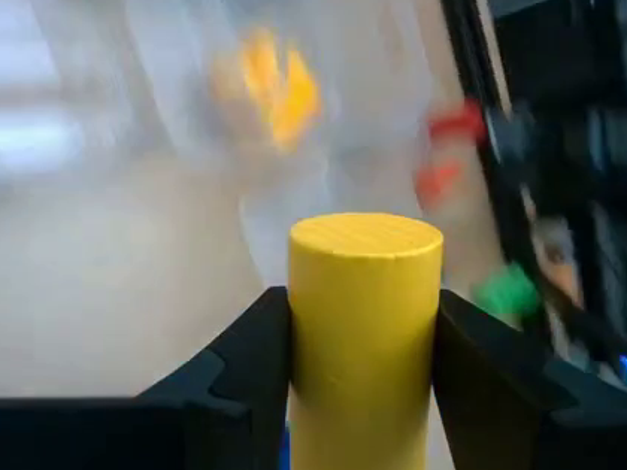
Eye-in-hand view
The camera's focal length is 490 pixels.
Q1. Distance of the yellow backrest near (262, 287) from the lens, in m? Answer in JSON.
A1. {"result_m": null}

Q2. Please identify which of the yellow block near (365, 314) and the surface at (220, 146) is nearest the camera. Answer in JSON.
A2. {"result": "yellow block near (365, 314)"}

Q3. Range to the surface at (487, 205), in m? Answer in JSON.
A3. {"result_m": 0.623}

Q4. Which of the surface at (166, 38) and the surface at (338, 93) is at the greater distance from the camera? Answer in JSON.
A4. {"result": "surface at (338, 93)"}

